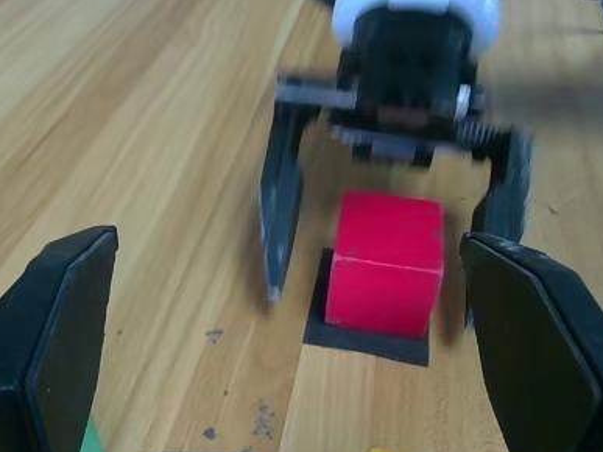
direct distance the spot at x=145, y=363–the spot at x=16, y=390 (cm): 16
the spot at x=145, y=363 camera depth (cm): 23
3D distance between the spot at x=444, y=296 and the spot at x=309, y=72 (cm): 19
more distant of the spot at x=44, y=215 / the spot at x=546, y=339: spot at x=44, y=215
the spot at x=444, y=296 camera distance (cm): 26
